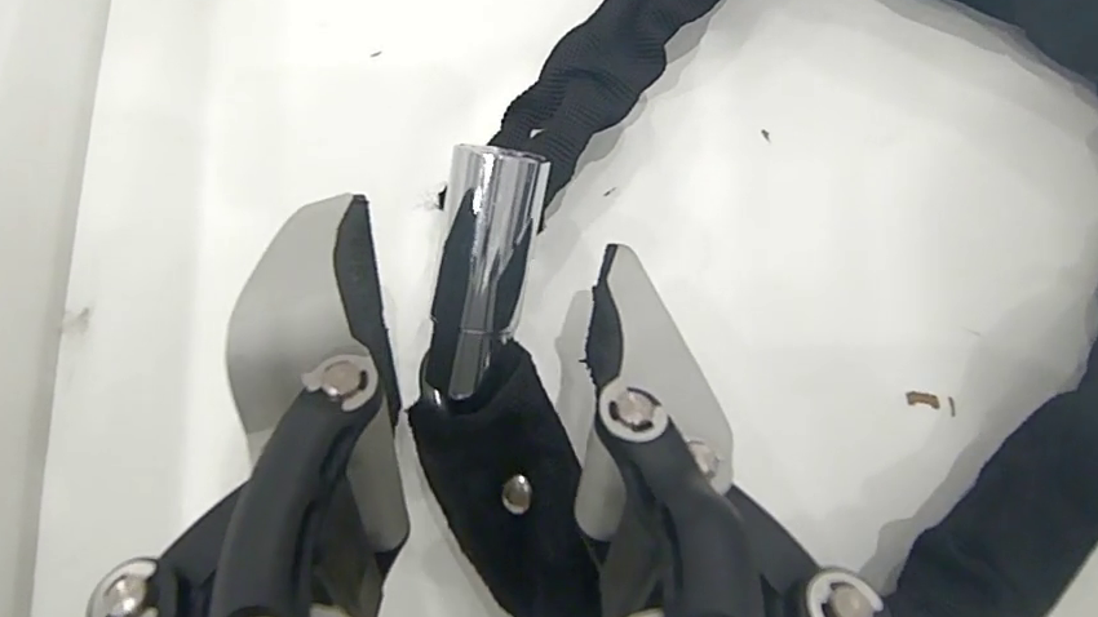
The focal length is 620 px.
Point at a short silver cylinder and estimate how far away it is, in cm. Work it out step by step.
Pixel: (504, 185)
Edge pixels: (465, 399), (503, 148)
Span in the image = √((503 − 465)² + (399 − 148)²) = 254 px
Real span ≈ 4.7 cm
Distance from the camera = focal length × real span / span in the image = 620 × 4.7 / 254 = 11.5 cm
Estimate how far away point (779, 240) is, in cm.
15.5
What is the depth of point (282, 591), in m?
0.064
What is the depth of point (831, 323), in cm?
14.8
